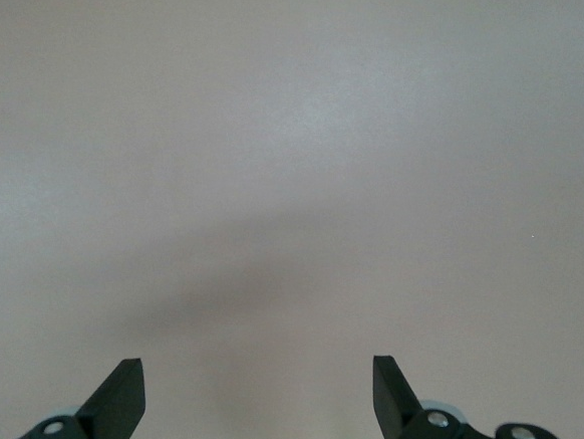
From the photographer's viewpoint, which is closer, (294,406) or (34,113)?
(34,113)

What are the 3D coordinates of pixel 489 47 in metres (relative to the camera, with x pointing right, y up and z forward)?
(0.293, 0.255, 0.579)

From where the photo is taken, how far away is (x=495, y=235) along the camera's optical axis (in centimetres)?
62.1

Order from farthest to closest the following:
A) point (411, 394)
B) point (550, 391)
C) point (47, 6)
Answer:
point (550, 391), point (47, 6), point (411, 394)

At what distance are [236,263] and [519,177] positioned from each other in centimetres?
46.4

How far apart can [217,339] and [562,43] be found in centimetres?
69.9

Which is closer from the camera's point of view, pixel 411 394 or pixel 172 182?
pixel 411 394

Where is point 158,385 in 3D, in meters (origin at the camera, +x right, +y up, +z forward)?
(-0.228, -0.282, 0.650)

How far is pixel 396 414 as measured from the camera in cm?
11.6

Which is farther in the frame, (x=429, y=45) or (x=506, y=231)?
(x=506, y=231)

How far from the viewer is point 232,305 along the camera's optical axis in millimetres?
634

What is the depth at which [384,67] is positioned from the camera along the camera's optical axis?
0.582 metres

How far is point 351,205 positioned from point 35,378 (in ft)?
1.997

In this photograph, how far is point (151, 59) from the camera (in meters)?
0.577

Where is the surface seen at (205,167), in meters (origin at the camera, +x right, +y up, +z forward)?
(-0.135, 0.081, 0.601)

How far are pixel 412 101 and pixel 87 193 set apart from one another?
52.4 centimetres

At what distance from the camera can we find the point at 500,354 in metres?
0.650

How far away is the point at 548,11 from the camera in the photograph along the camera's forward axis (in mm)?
572

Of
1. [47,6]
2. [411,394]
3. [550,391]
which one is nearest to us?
[411,394]

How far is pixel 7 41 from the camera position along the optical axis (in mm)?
570

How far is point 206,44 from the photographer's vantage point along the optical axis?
1.887ft

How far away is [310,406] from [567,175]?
558mm

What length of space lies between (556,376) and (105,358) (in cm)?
76.1
